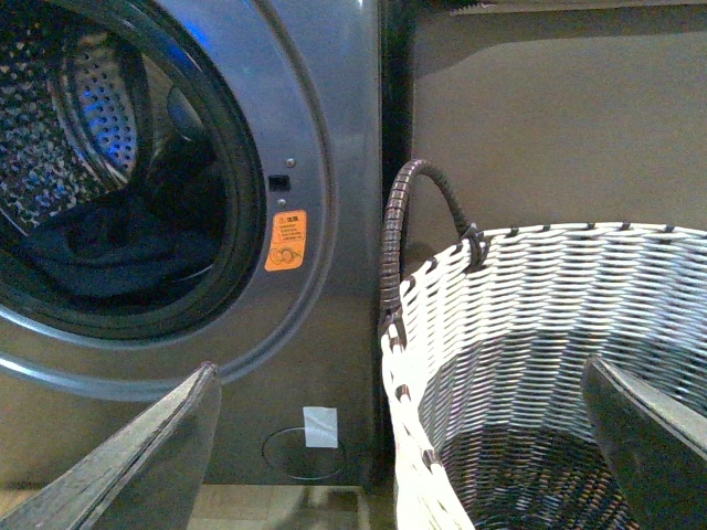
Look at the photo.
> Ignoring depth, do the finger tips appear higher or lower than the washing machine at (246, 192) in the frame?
Lower
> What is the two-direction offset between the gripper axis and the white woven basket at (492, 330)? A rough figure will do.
Right by 13 centimeters; down by 20 centimeters
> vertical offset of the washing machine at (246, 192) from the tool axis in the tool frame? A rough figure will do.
Down by 6 centimeters
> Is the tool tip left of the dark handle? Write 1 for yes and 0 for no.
1
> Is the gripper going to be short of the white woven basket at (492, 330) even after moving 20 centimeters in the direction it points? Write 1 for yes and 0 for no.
1
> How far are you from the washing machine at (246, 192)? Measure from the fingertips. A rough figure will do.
32 centimeters
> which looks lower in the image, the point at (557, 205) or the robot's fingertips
The robot's fingertips
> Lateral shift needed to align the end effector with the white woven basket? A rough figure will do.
Right by 13 centimeters
